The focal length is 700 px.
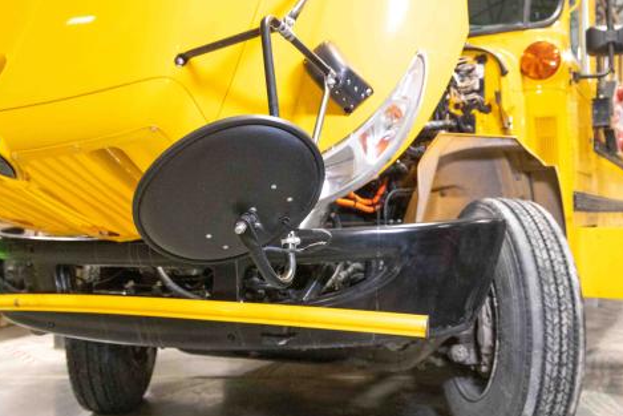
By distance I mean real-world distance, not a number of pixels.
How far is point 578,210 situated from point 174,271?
2056 millimetres

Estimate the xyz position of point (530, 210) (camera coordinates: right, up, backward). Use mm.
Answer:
(699, -9, -2191)

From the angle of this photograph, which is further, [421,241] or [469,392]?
[469,392]

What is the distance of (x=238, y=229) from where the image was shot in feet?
4.74

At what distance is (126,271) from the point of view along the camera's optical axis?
236 centimetres

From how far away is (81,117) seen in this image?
5.03ft

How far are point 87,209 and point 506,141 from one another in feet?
4.52

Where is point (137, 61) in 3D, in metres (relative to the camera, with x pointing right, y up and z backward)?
(-0.36, 0.30, -1.48)

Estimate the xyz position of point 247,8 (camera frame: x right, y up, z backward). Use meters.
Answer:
(-0.14, 0.44, -1.54)

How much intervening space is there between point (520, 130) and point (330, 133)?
147 cm

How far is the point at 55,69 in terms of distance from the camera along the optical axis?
152cm

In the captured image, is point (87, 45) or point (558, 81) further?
point (558, 81)

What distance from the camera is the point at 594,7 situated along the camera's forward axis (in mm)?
3876

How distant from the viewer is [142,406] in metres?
3.37

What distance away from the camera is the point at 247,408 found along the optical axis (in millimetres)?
3207

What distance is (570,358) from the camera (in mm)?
2023

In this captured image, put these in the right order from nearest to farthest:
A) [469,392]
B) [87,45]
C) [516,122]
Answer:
1. [87,45]
2. [469,392]
3. [516,122]

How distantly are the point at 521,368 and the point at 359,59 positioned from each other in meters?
1.04

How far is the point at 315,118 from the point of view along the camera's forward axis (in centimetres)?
165

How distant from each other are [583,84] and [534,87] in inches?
23.9

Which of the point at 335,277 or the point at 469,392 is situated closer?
the point at 335,277

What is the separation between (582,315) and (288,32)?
1.23 m

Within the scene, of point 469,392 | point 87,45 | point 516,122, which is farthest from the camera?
point 516,122
